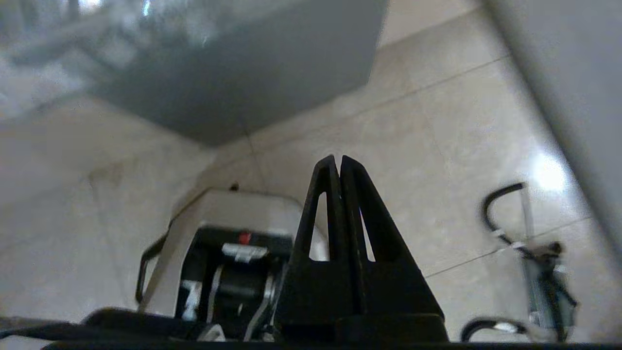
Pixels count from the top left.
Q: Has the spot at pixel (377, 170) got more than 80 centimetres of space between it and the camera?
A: yes
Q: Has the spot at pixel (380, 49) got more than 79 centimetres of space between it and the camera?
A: yes
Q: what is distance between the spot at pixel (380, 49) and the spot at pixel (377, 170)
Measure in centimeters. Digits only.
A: 40.9
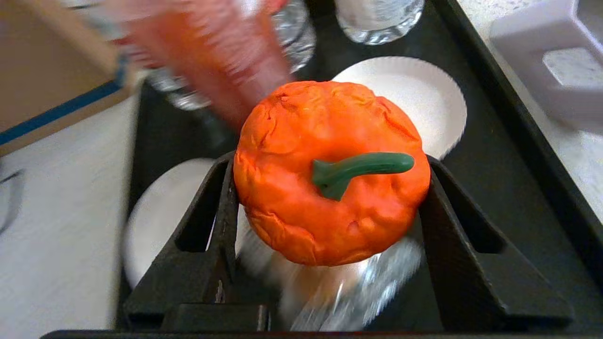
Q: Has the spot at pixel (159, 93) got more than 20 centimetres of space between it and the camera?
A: yes
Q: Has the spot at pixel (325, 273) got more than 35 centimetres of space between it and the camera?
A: no
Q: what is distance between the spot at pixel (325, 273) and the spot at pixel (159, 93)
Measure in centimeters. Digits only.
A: 25.8
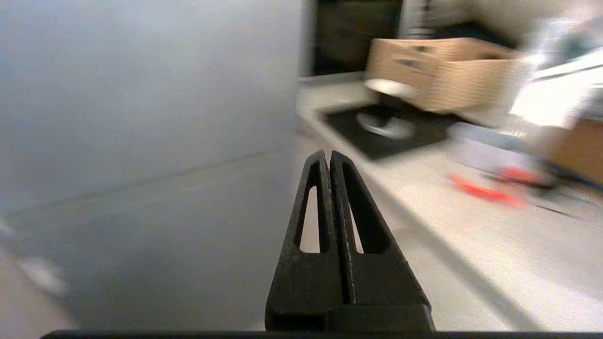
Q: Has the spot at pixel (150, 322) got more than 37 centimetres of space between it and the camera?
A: yes
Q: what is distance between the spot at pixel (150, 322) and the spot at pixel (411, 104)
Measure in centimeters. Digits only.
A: 98.5
